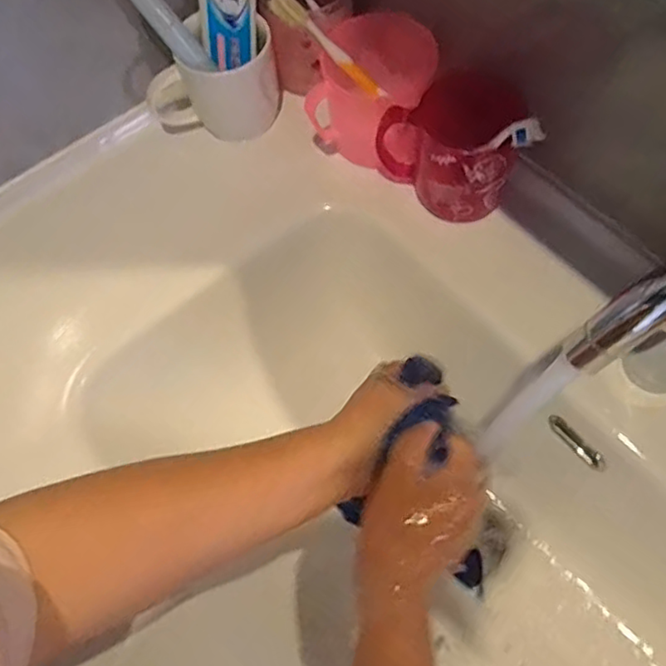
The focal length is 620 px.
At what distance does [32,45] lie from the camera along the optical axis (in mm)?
487

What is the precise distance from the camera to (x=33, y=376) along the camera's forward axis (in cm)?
50.7

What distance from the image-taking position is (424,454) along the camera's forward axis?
40.4 centimetres

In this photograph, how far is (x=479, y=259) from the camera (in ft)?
1.870

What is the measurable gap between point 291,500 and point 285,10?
374 millimetres

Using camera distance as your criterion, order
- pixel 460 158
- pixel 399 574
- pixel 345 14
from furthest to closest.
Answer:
pixel 345 14
pixel 460 158
pixel 399 574

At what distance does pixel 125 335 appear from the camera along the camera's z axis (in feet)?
1.732

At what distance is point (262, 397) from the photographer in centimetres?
56.9

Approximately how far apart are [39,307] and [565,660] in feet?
1.773

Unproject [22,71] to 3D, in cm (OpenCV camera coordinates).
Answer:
(-25.4, -21.4, 50.1)

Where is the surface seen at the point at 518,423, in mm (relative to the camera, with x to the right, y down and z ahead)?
(183, 89, 612)

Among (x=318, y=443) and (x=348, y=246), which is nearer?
(x=318, y=443)

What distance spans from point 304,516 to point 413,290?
10.26 inches

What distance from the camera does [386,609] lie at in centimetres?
36.2

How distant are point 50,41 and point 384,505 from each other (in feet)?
1.457

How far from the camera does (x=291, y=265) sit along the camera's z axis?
55.7 cm

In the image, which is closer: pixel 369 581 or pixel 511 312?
pixel 369 581

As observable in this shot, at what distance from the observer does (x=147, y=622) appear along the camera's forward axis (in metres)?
0.430

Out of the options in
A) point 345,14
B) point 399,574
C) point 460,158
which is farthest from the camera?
point 345,14

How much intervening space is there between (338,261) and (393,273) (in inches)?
2.11

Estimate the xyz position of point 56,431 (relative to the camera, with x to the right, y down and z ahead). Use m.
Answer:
(-0.211, 0.074, 0.483)

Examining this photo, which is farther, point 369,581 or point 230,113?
point 230,113

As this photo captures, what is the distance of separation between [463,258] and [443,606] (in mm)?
313
